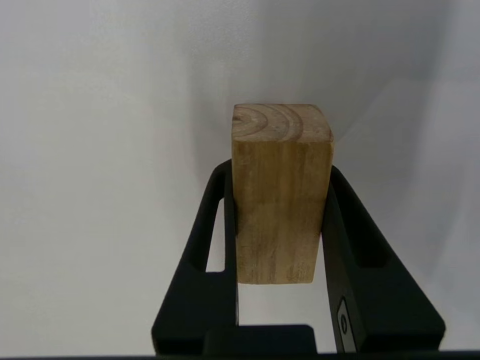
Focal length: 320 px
Q1. From where this photo was taken, how far away is the block? Tell me briefly.
A1. 0.104 meters from the camera.

Q2. How much does the block measure along its longest side? Tell me briefly.
A2. About 0.068 meters, I think.

Q3. Measure the width of the block from the image. Tell me briefly.
A3. About 0.030 meters across.

